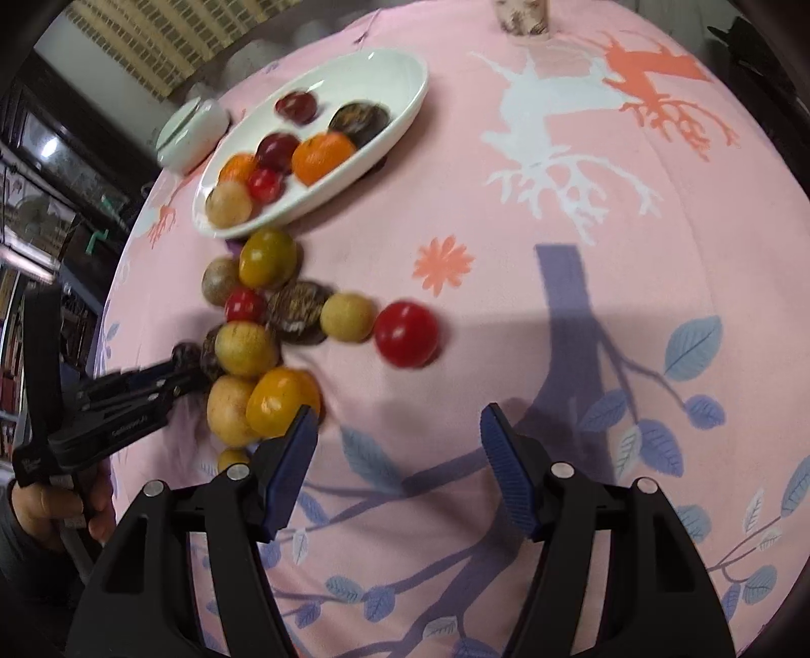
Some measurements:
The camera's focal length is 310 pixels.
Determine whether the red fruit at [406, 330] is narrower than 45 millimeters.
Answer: yes
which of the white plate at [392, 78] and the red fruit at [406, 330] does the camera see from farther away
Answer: the white plate
